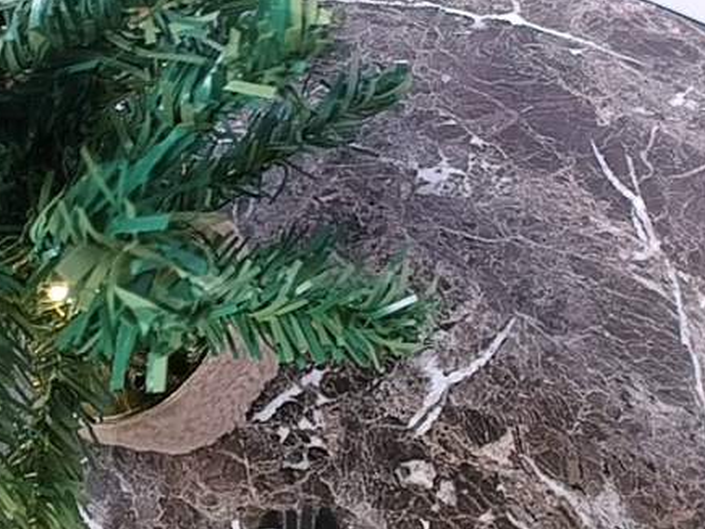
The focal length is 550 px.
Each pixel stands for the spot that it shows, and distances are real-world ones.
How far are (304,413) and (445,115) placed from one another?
0.640 feet

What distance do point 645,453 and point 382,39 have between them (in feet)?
1.042

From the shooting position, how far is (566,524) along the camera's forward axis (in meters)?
0.199

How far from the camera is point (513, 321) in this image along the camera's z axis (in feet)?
0.826

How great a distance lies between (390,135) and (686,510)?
10.11 inches

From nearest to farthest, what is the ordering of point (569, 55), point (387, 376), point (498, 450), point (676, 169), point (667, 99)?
point (498, 450) → point (387, 376) → point (676, 169) → point (667, 99) → point (569, 55)

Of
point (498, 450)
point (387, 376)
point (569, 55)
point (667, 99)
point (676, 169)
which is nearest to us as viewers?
point (498, 450)

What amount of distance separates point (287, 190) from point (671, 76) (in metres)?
0.266

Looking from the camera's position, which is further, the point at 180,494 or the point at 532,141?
the point at 532,141

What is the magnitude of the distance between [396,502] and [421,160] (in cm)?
18.5

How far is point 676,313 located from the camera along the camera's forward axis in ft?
0.775

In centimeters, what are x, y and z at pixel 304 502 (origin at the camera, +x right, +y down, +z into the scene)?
(-1.9, 10.2, 22.3)

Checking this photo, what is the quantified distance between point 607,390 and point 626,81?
0.681ft

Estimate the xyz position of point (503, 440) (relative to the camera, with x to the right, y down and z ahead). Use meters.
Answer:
(0.065, 0.075, 0.223)

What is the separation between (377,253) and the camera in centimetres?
28.5

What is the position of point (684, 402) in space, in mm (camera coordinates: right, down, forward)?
(150, 61, 214)

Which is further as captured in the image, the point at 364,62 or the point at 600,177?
the point at 364,62

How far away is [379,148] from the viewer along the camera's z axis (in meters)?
0.325

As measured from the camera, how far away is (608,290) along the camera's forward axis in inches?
9.84

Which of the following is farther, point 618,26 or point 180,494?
point 618,26

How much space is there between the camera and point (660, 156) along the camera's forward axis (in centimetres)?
28.5

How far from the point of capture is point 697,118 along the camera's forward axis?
0.294 meters

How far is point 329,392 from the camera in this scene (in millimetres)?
249
